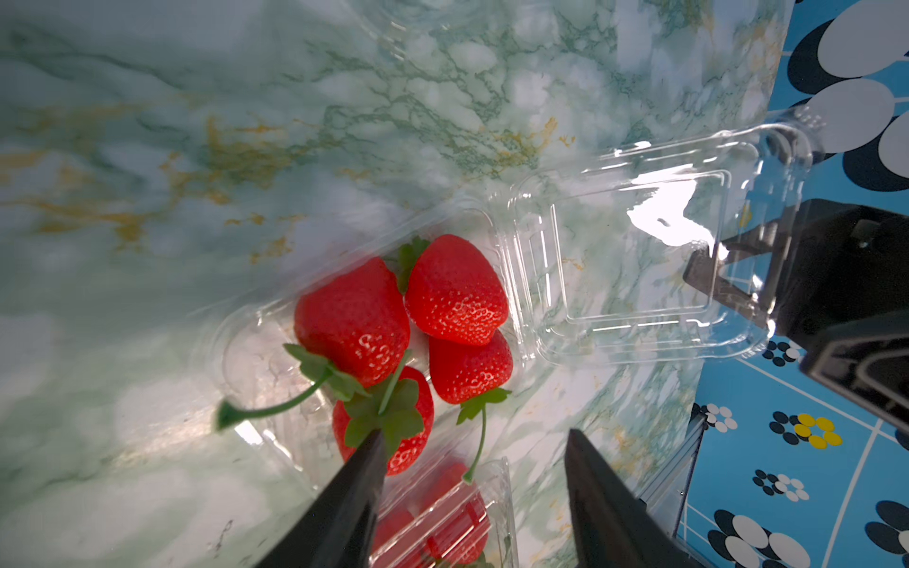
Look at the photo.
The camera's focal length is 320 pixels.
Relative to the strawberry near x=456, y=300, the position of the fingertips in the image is lower.
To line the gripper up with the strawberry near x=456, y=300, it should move 0.005m left and 0.022m up.
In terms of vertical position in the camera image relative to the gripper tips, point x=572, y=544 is further down.
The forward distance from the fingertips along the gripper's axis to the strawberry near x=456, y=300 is 0.041m.
